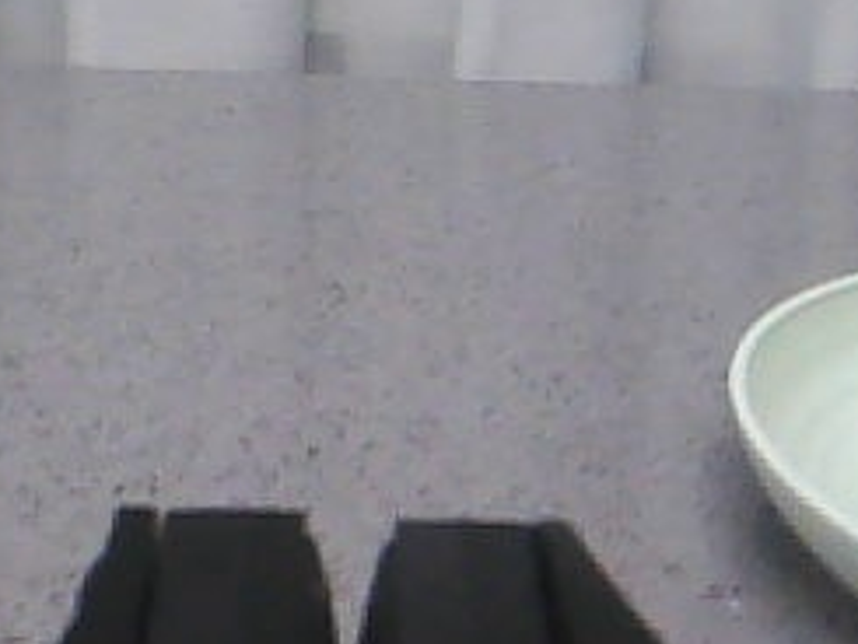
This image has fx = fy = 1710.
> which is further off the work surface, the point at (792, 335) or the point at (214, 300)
the point at (792, 335)
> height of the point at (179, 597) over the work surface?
~4.5 inches
